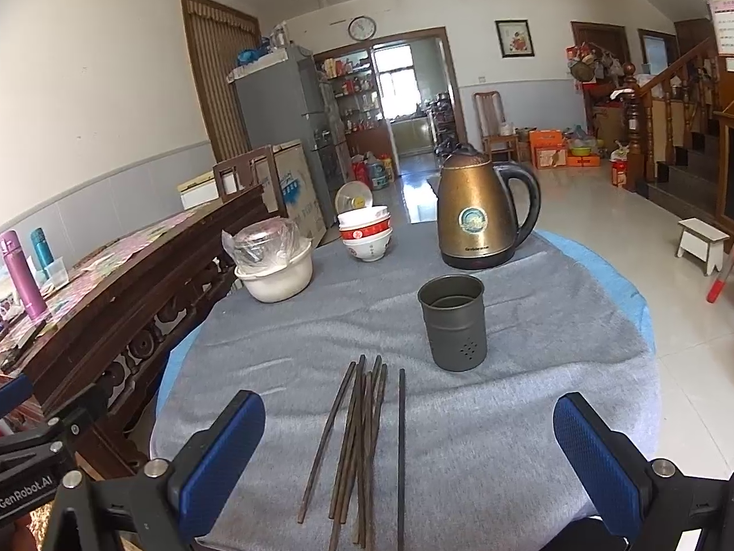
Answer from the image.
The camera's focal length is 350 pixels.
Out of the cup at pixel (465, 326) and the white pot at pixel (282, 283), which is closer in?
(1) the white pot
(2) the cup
(2) the cup
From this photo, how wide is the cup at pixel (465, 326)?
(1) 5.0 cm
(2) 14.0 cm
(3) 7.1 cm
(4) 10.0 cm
(3) 7.1 cm
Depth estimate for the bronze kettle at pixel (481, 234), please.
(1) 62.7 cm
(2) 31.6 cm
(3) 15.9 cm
(1) 62.7 cm
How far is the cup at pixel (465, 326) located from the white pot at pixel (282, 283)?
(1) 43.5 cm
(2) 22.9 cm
(1) 43.5 cm
